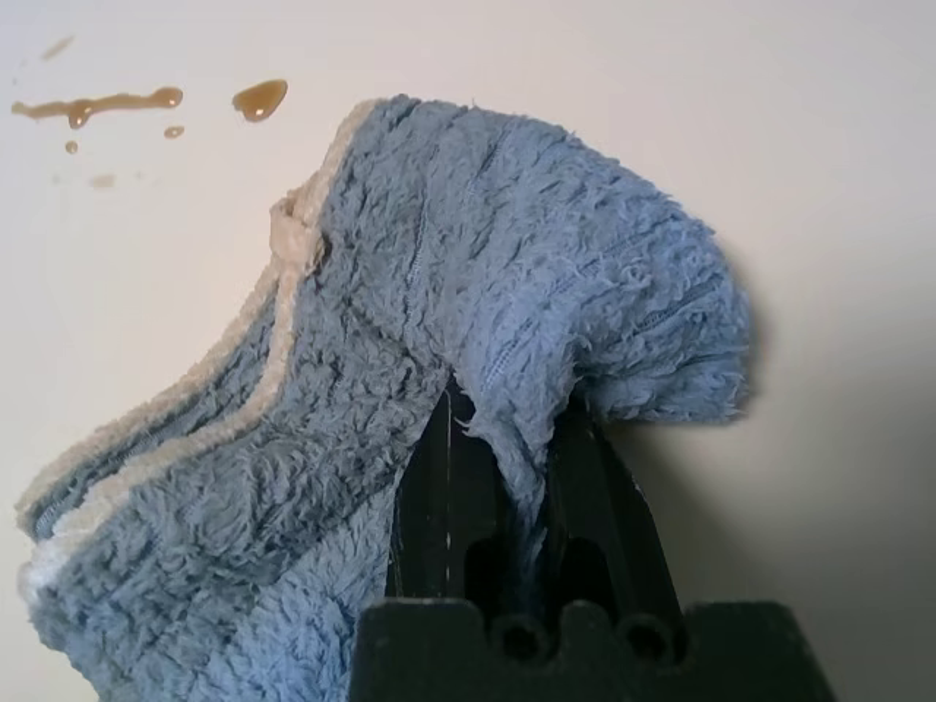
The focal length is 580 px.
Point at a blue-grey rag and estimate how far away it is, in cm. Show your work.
Pixel: (543, 263)
Opposite edges: (36, 631), (652, 185)
Size in the image = √((652 - 36)² + (631 - 185)²) = 761 px
Physical size ≈ 14.2 cm
Distance from the camera = focal length × physical size / size in the image = 580 × 14.2 / 761 = 10.8 cm
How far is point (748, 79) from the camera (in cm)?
12.8
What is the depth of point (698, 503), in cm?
10.8
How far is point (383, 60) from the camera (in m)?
0.17
